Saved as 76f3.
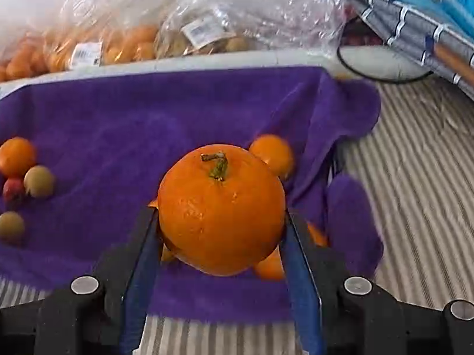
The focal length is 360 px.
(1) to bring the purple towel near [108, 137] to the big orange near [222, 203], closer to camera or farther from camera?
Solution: Closer
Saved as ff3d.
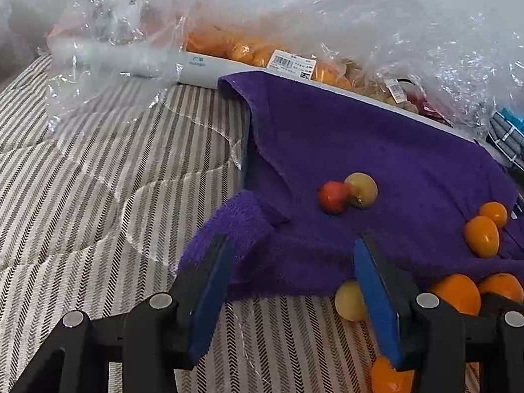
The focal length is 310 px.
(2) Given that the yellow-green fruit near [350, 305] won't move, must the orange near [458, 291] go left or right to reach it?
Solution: Left
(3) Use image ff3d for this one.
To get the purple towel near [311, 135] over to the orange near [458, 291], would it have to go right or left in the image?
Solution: Right
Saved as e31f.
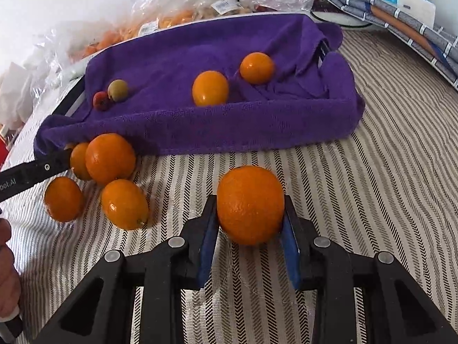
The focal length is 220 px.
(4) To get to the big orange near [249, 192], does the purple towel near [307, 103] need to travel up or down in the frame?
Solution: Down
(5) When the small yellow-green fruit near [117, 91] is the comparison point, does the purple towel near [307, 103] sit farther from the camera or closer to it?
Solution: Closer
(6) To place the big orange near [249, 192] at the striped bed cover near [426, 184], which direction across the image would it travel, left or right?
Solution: Right
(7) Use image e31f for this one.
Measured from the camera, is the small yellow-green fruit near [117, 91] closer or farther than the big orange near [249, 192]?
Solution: Farther
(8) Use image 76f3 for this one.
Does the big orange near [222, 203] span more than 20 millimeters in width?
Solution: Yes
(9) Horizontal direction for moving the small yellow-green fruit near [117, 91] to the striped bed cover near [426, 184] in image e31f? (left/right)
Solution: Right
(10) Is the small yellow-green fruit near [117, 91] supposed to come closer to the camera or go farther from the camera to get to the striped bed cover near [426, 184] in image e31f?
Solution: Closer
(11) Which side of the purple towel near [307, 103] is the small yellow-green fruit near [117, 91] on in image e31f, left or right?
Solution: Left
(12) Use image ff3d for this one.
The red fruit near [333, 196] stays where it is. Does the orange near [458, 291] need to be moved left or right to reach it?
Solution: Left
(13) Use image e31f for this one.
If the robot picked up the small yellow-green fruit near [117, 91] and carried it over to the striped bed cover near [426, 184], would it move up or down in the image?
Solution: Down
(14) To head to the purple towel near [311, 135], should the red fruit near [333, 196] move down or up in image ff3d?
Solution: Up
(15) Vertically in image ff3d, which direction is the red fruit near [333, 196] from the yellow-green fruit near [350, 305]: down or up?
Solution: Up
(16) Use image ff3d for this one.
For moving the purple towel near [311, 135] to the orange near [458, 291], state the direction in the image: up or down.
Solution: Down
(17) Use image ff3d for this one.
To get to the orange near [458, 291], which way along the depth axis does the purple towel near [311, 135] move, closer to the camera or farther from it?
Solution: Closer
